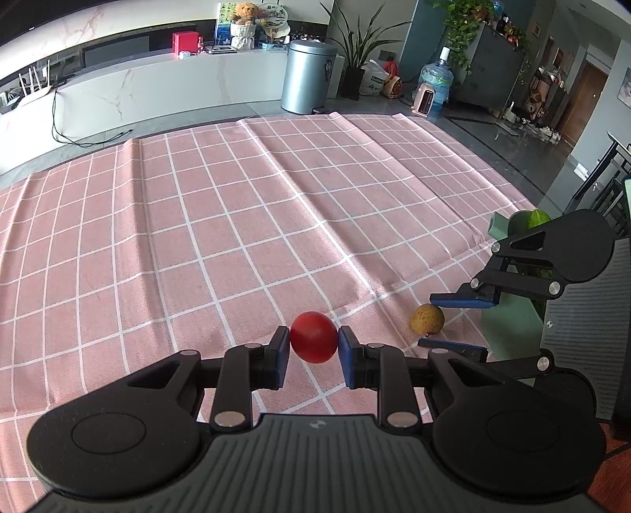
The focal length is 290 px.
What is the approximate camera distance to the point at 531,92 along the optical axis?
3.127 meters

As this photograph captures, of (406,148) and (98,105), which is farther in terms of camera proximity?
(98,105)

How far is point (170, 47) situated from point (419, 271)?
1.783m

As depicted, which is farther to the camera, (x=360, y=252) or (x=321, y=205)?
(x=321, y=205)

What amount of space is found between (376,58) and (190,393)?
2503mm

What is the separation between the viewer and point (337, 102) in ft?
5.550

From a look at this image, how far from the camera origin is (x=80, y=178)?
272 mm

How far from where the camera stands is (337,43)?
1.581 meters

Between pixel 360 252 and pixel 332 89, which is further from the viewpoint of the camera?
pixel 332 89

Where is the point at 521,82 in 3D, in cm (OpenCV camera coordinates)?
(257.0, -227.3, 247.3)

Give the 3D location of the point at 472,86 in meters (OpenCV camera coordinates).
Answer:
(1.485, -1.696, 2.145)

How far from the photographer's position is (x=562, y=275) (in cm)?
11.4

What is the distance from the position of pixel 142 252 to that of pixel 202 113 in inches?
55.21

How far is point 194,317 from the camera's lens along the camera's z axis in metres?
0.196

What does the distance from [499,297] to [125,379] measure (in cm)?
19.6

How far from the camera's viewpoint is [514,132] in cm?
261.1

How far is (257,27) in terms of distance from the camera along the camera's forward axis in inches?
49.20
